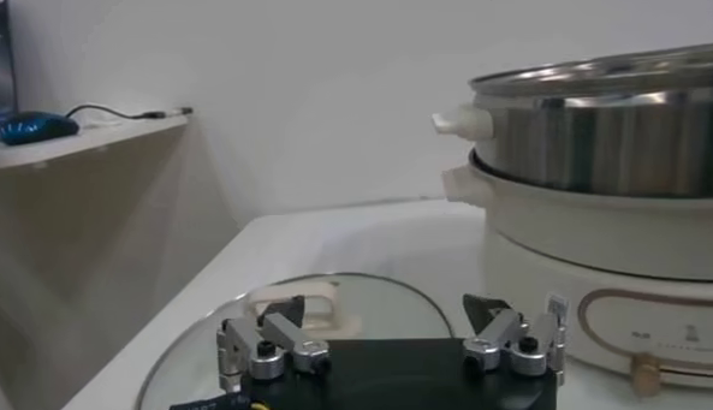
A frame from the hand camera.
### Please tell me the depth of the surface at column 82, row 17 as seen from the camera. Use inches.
About 27.5 inches from the camera.

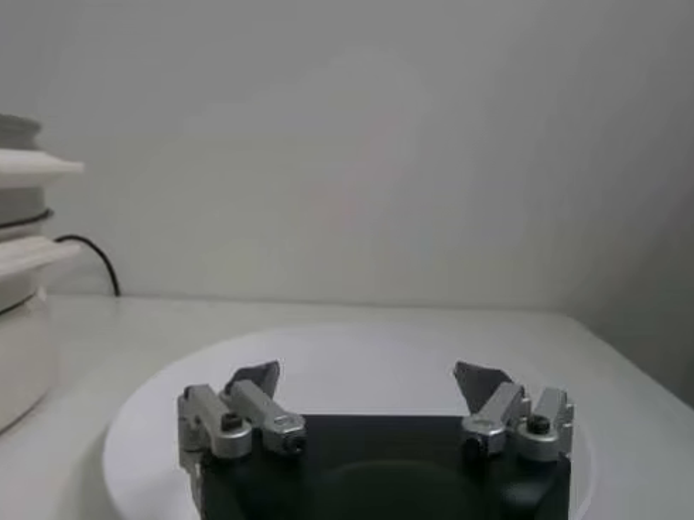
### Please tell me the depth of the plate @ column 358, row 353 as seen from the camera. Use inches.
About 17.9 inches from the camera.

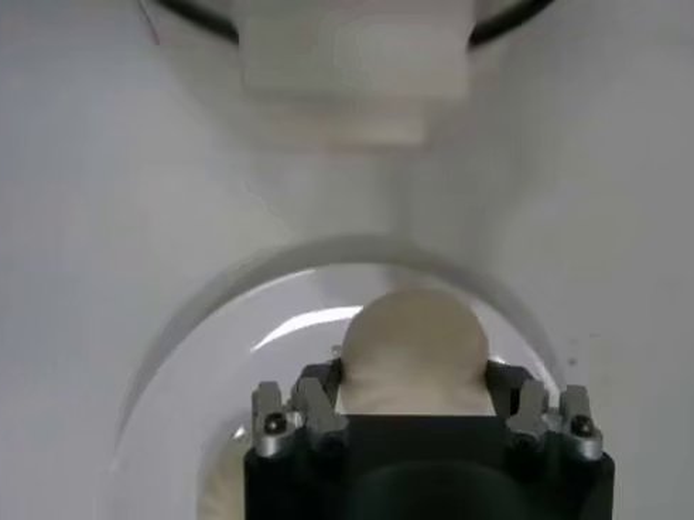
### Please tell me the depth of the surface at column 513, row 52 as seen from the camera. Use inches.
About 15.1 inches from the camera.

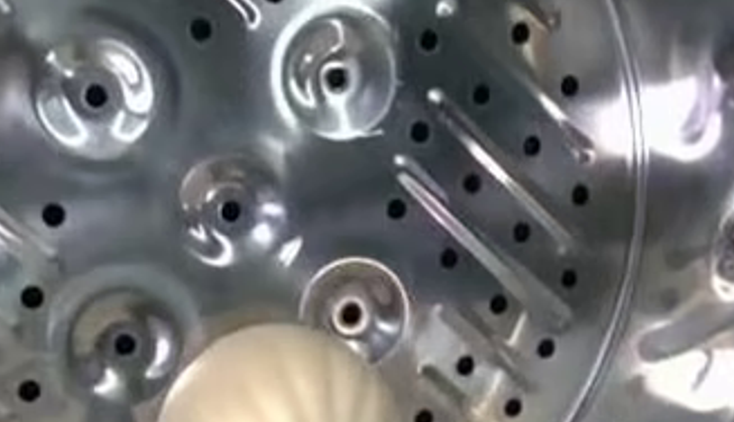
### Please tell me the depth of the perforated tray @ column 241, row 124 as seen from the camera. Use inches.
About 8.6 inches from the camera.

